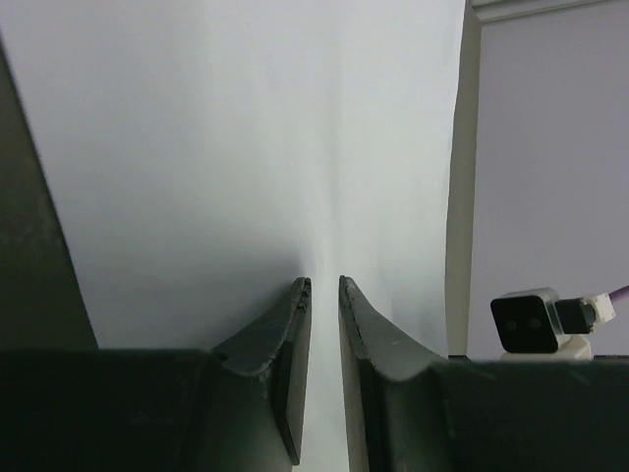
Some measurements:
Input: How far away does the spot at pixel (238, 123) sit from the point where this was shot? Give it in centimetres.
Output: roughly 11.1 cm
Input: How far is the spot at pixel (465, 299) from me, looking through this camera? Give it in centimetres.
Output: roughly 52.2 cm
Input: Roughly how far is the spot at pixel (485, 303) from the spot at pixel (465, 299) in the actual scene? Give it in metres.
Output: roughly 0.051 m
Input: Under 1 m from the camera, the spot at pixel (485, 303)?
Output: yes
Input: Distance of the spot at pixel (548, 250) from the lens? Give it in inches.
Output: roughly 19.7 in
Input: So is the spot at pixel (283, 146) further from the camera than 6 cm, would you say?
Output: yes
